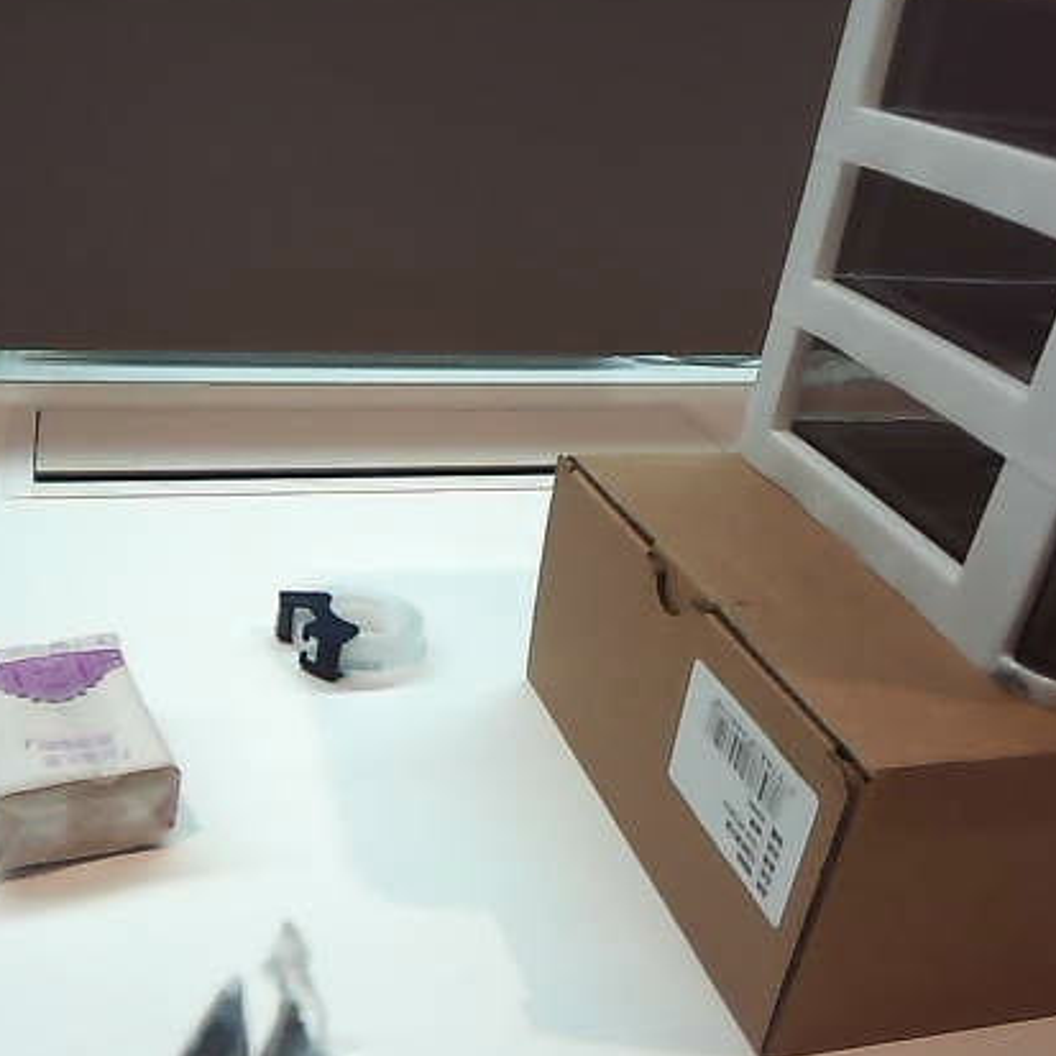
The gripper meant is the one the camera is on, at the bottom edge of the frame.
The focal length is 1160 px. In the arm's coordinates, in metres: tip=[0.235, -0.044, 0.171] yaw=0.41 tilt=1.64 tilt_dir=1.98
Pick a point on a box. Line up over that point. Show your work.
Box: pixel (737, 732)
Going straight down, the gripper lands: below the picture
Error right in the picture ≈ 0.104 m
Error up in the picture ≈ 0.179 m
Picture right, in the arm's axes = (cos(yaw), sin(yaw)) = (cos(0.41), sin(0.41)) = (0.917, 0.399)
Picture up, in the arm's axes = (-sin(yaw), cos(yaw)) = (-0.399, 0.917)
Move = error right * picture right + error up * picture up = 0.104 * (0.917, 0.399) + 0.179 * (-0.399, 0.917) = (0.024, 0.206) m
New position = tip + move = (0.235, -0.044) + (0.024, 0.206) = (0.259, 0.162) m
Length of the move = sqrt(0.024^2 + 0.206^2) = 0.207 m
Lined up before moving (within 0.02 m)? 0.207 >= 0.02, so no
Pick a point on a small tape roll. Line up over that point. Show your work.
Small tape roll: pixel (354, 632)
Going straight down, the gripper lands: below the picture
Error right in the picture ≈ 0.007 m
Error up in the picture ≈ 0.301 m
Picture right, in the arm's axes = (cos(yaw), sin(yaw)) = (cos(0.41), sin(0.41)) = (0.917, 0.399)
Picture up, in the arm's axes = (-sin(yaw), cos(yaw)) = (-0.399, 0.917)
Move = error right * picture right + error up * picture up = 0.007 * (0.917, 0.399) + 0.301 * (-0.399, 0.917) = (-0.114, 0.279) m
New position = tip + move = (0.235, -0.044) + (-0.114, 0.279) = (0.121, 0.235) m
Length of the move = sqrt((-0.114)^2 + 0.279^2) = 0.301 m
Lined up before moving (within 0.02 m)? 0.301 >= 0.02, so no
